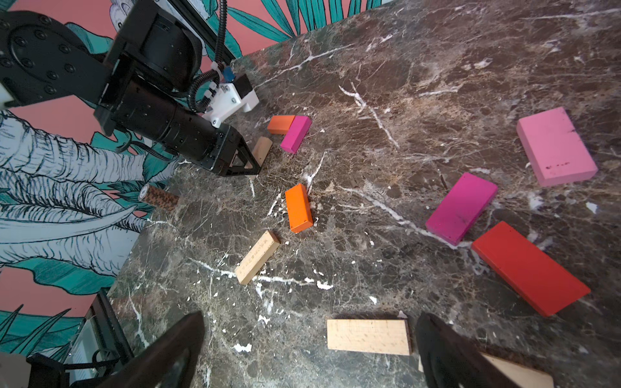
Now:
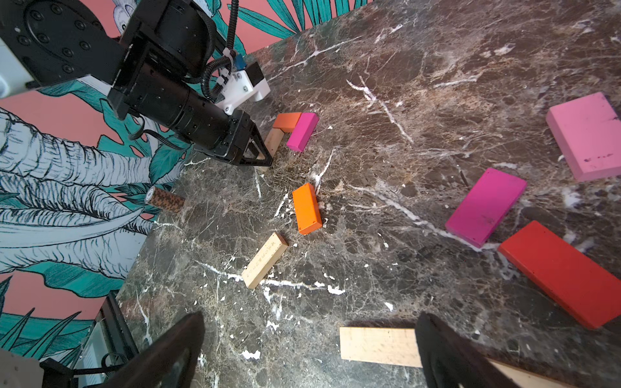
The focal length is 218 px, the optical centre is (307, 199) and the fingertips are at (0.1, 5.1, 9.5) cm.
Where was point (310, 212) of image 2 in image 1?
[302, 211]
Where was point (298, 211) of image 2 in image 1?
[290, 210]
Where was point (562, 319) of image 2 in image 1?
[523, 309]
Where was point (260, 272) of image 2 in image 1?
[252, 269]
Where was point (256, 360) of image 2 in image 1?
[248, 353]
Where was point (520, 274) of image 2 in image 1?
[490, 269]
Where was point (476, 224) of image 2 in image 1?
[452, 224]
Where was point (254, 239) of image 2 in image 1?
[247, 236]
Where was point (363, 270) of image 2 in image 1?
[350, 266]
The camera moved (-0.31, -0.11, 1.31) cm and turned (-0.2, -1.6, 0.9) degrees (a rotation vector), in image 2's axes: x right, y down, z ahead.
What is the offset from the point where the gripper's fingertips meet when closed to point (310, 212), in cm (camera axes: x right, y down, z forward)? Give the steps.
Match in image 1: (302, 211)
Lens distortion: small
Without the rotation = (302, 211) rotated by (0.2, 1.6, -0.9) degrees = (308, 210)
Parallax in x = 308 - 310 = -2 px, too small to triangulate
Depth by eye ≈ 28.0 cm
Right of the camera = (x - centre x) * depth / focal length = (310 - 307) * 28.0 / 218 = 0.4 cm
Down from the camera = (y - centre y) * depth / focal length = (212 - 199) * 28.0 / 218 = 1.7 cm
Offset = (right, down, depth) - fingertips = (0.4, 1.7, 28.0) - (0.1, 5.1, 9.5) = (0.3, -3.4, 18.5) cm
Between the fingers? no
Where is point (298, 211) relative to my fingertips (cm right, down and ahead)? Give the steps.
Match in image 1: (290, 210)
Lens distortion: small
Without the rotation = (290, 210) rotated by (0.2, 1.6, -0.9) degrees = (296, 209)
Parallax in x = 296 - 298 = -2 px, too small to triangulate
Depth by eye ≈ 29.4 cm
Right of the camera = (x - centre x) * depth / focal length = (298 - 307) * 29.4 / 218 = -1.2 cm
Down from the camera = (y - centre y) * depth / focal length = (211 - 199) * 29.4 / 218 = 1.6 cm
Offset = (right, down, depth) - fingertips = (-1.2, 1.6, 29.4) - (0.1, 5.1, 9.5) = (-1.3, -3.5, 19.9) cm
Between the fingers? no
